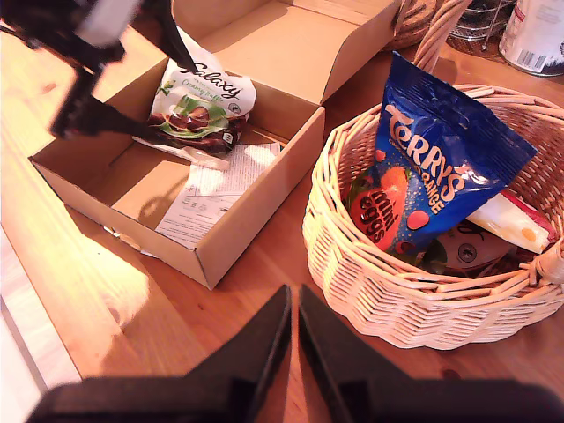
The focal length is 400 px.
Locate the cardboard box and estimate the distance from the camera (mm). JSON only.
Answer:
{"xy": [238, 225], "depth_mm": 343}

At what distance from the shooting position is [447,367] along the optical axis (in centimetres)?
31.7

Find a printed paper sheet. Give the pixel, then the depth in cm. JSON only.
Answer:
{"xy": [219, 190], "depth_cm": 42.8}

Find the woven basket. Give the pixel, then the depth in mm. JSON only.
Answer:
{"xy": [397, 274], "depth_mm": 237}

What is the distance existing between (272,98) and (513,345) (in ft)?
1.067

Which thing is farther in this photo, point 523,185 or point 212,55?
point 212,55

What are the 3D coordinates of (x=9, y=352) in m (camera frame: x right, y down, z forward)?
(-0.235, 0.117, 0.335)

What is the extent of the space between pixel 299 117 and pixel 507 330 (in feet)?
0.930

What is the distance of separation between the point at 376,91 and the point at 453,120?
0.293m

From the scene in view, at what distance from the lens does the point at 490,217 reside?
0.882 feet

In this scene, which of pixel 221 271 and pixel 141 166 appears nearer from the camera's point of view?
pixel 221 271

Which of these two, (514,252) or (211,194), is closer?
(514,252)

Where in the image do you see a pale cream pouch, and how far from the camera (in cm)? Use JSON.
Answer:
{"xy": [506, 221], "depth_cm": 26.4}

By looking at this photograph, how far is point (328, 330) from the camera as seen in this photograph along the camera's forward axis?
98mm

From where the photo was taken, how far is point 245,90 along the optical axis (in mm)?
437

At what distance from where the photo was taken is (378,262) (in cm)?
24.2

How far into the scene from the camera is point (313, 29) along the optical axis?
52.1cm

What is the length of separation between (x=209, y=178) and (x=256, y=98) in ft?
0.343

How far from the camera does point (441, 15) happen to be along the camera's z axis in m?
0.254

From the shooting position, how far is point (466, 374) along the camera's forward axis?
313mm

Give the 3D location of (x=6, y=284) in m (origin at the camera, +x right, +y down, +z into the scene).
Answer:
(-0.263, 0.066, 0.373)
